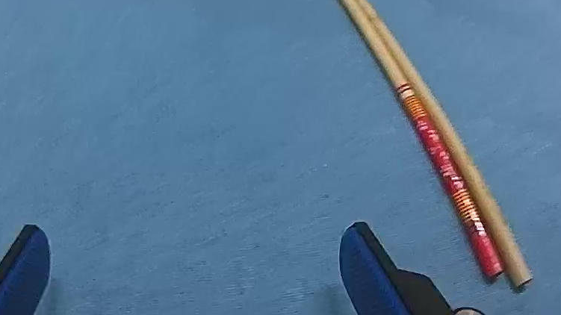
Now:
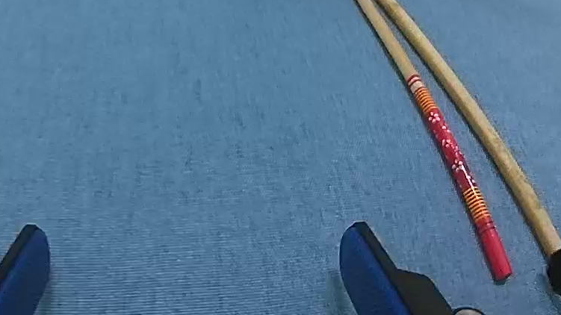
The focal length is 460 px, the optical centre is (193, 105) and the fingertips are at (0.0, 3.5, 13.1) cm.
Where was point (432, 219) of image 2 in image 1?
[423, 224]
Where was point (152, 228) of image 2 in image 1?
[136, 235]
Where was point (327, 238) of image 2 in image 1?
[317, 242]
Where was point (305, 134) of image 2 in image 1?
[294, 141]
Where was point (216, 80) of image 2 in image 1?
[201, 91]
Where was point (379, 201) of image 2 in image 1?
[370, 205]
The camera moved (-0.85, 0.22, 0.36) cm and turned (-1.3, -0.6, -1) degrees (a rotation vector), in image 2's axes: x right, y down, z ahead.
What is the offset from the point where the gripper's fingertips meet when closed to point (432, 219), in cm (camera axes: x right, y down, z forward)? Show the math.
In image 1: (423, 224)
Lens distortion: too large to triangulate
Depth by eye ≈ 13.3 cm
Right of the camera ≈ 7.9 cm
Down from the camera ≈ 3.8 cm
Offset = (right, down, depth) - fingertips = (7.9, 3.8, 13.3) - (0.0, 3.5, 13.1) = (7.9, 0.3, 0.2) cm
Is that point where the fingertips would close? no
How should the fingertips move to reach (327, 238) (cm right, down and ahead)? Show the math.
In image 1: (317, 242)
Lens distortion: too large to triangulate
Depth by eye ≈ 12.9 cm
Right of the camera ≈ 4.0 cm
Down from the camera ≈ 4.0 cm
Offset = (right, down, depth) - fingertips = (4.0, 4.0, 12.9) - (0.0, 3.5, 13.1) = (4.0, 0.5, -0.2) cm
Is that point where the fingertips would close? maybe
